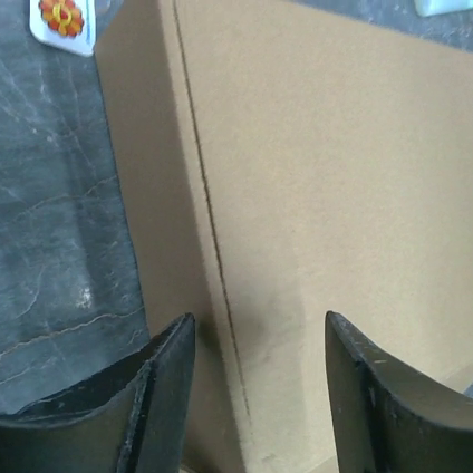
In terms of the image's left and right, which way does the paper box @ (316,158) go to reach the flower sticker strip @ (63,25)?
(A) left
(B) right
(A) left
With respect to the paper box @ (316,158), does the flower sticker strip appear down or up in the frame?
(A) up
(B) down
(A) up
